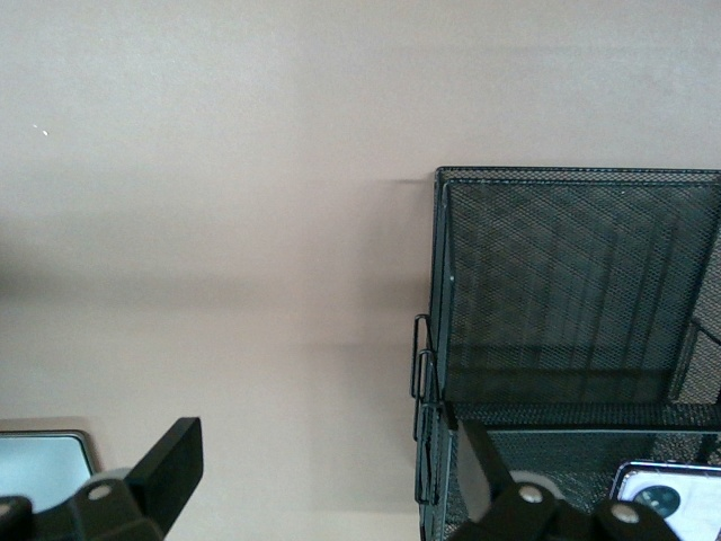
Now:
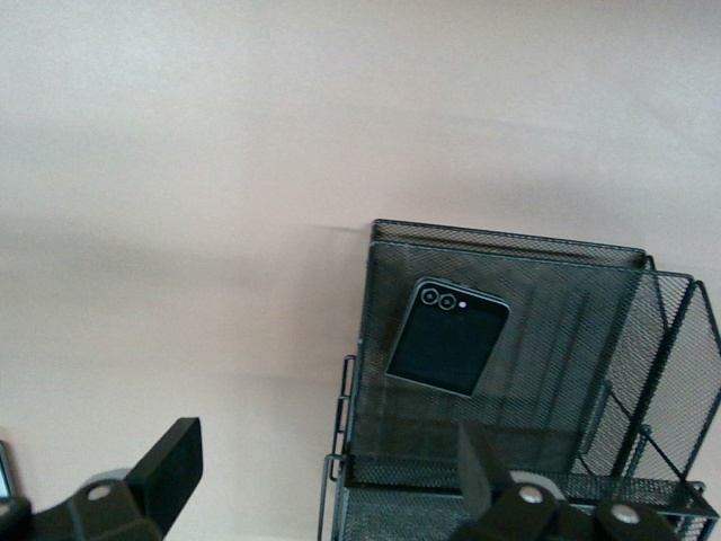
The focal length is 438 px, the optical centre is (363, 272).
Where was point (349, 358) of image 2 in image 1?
[420, 318]
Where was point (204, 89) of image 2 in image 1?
[256, 49]
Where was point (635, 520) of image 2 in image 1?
on the gripper
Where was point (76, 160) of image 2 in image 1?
[134, 138]
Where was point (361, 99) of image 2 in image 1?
[416, 41]
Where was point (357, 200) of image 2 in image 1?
[419, 148]
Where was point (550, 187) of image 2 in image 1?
[621, 113]
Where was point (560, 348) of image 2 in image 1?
[642, 287]
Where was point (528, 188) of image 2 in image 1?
[598, 117]
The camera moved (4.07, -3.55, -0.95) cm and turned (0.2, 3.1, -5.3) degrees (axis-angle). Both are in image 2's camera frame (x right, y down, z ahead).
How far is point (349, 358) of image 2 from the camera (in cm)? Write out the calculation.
Match in image 1: (420, 318)
Lens distortion: small
With the camera's turn undone = (420, 318) rotated by (-0.2, -3.1, 5.3) degrees = (392, 323)
Disparity in x = 392 - 349 = 43 px
Pixels from centre = 392 - 363 = 29 px
Depth = (focal length · move right - pixels from centre · move ahead) / disparity = (438 · 4.07 - 29 · (-0.95)) / 43 = (1782.66 - (-27.55)) / 43 = 1810.21 / 43 = 42.1 cm
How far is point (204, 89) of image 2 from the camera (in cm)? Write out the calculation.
Match in image 1: (256, 49)
Lens distortion: small
With the camera's turn undone = (256, 49) rotated by (-0.2, -3.1, 5.3) degrees = (252, 38)
Disparity in y = 38 - 89 = -51 px
Pixels from centre = 38 - 272 = -234 px
Depth = (focal length · move down - pixels from centre · move ahead) / disparity = (438 · (-3.55) - (-234) · (-0.95)) / (-51) = (-1554.9 - 222.3) / (-51) = -1777.2 / (-51) = 34.8 cm
